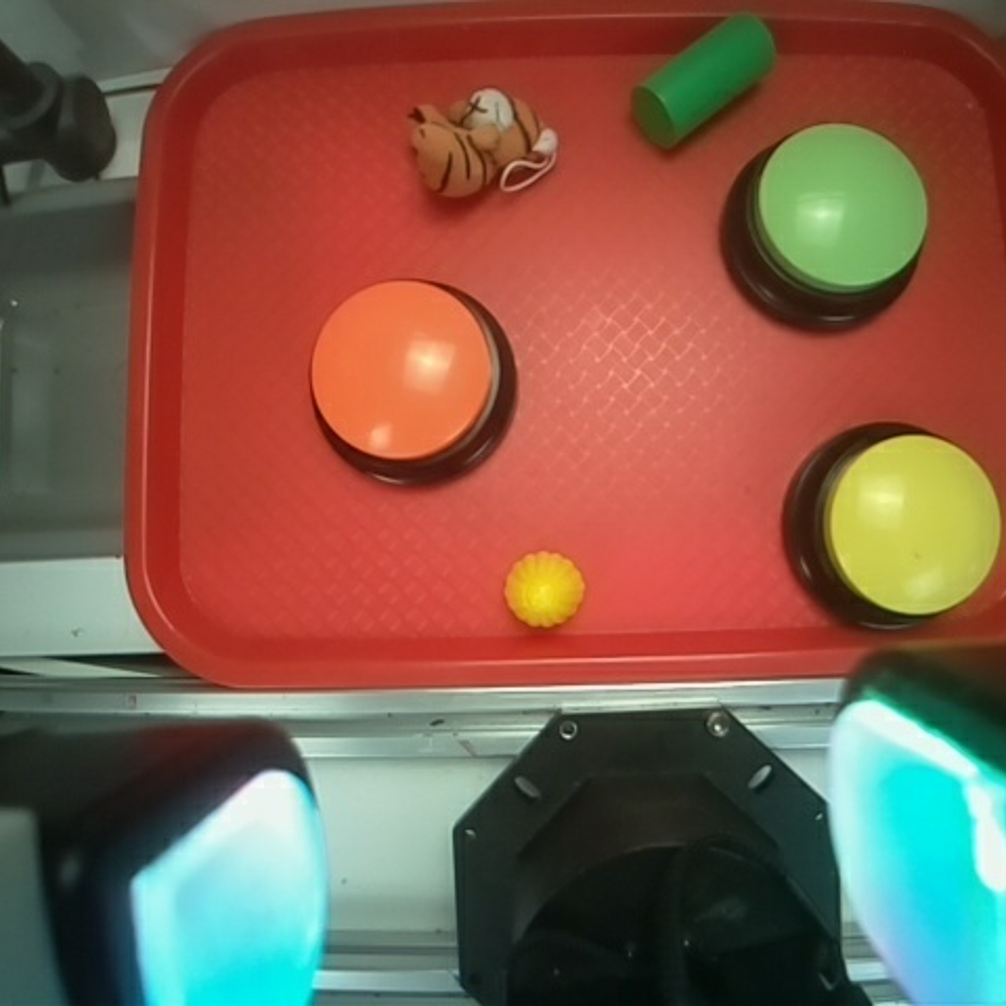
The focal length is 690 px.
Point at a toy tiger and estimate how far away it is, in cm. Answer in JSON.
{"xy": [472, 143], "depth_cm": 28.5}
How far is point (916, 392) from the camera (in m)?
0.305
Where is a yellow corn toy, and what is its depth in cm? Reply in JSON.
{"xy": [548, 589], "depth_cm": 28.2}
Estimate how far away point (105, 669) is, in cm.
29.6
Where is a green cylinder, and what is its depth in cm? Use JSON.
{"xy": [705, 80], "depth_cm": 28.7}
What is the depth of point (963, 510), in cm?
26.5
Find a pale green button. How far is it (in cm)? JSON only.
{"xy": [841, 206], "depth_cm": 27.4}
